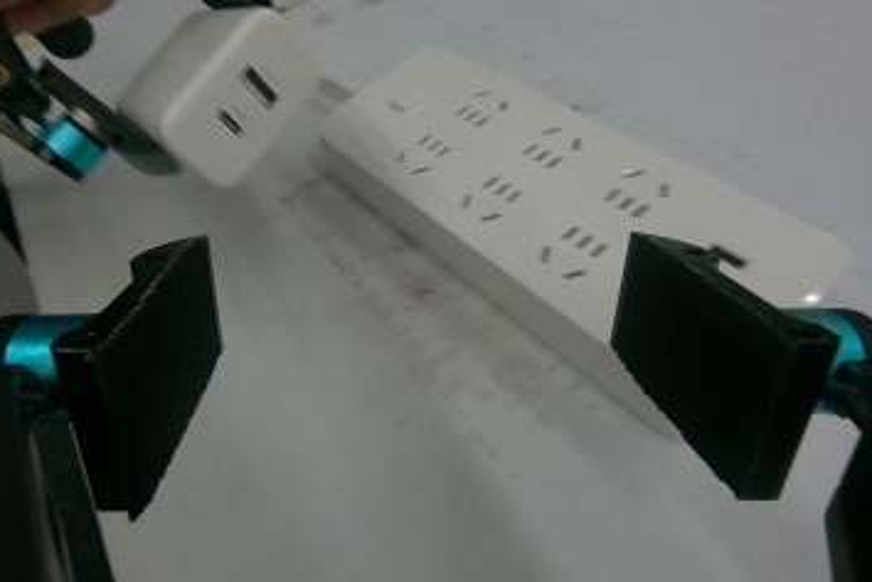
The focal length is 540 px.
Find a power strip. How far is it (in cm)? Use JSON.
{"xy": [520, 191], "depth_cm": 22.0}
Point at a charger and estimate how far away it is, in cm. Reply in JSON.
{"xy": [227, 80], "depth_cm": 14.4}
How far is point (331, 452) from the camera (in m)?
0.208
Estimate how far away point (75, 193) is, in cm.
33.0
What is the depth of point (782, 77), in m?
0.264
